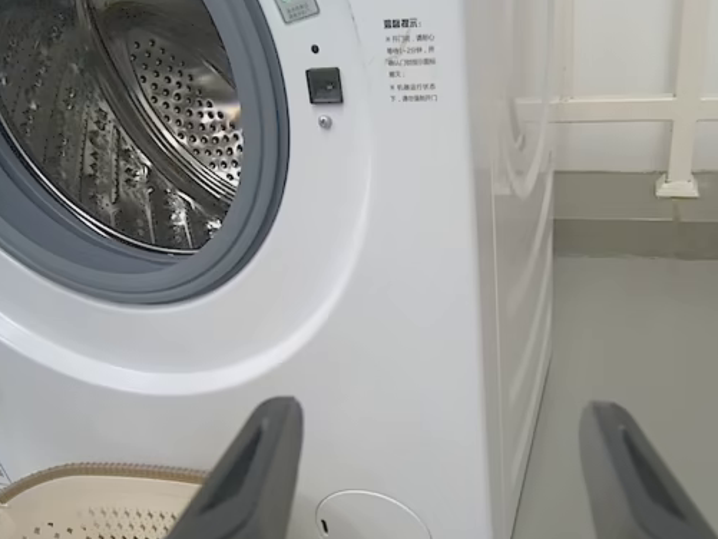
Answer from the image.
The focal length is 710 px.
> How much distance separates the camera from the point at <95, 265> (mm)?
around 601 mm
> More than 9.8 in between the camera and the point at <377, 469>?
yes
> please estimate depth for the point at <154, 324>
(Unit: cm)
around 59.9 cm
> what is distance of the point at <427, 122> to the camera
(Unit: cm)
around 41.7 cm
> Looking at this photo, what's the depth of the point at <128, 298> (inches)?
around 23.5 in
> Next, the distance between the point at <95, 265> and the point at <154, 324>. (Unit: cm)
around 6.7 cm
